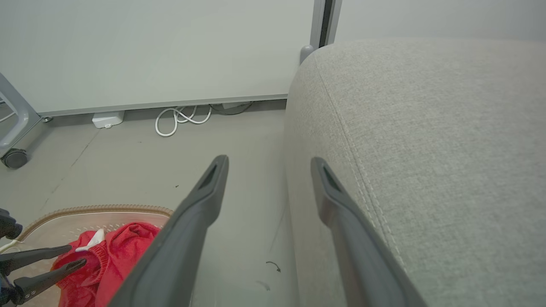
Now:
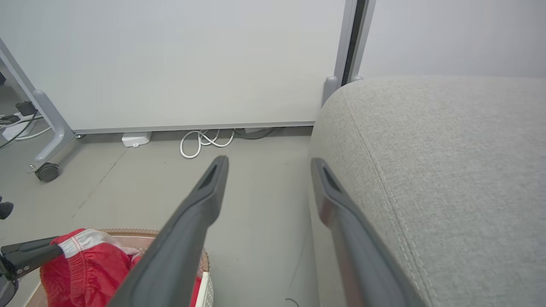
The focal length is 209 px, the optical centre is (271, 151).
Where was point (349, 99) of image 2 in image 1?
[320, 62]
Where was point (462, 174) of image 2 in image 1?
[420, 121]
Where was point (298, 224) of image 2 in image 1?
[278, 194]
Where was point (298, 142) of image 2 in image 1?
[278, 116]
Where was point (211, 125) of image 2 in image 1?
[187, 101]
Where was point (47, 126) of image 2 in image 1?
[11, 111]
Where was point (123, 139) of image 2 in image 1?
[94, 120]
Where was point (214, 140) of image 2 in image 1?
[191, 117]
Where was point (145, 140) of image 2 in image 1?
[117, 120]
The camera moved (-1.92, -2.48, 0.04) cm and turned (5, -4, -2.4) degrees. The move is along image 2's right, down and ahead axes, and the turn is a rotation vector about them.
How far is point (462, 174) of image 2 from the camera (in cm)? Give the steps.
Match in image 1: (420, 121)
Lens distortion: too large to triangulate
Estimated depth ≈ 17.5 cm
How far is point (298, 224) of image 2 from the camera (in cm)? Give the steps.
Match in image 1: (278, 194)
Lens distortion: small
With the camera's turn undone = (278, 194) rotated by (-5, 4, 2.4) degrees = (291, 214)
Parallax in y = 214 - 224 = -10 px
Pixels from centre = 214 - 151 = 63 px
Depth = (focal length · move down - pixels from centre · move ahead) / parallax = (209 · (-2.48) - 63 · 0.04) / (-10) = (-518.32 - 2.52) / (-10) = -520.84 / (-10) = 52.1 cm
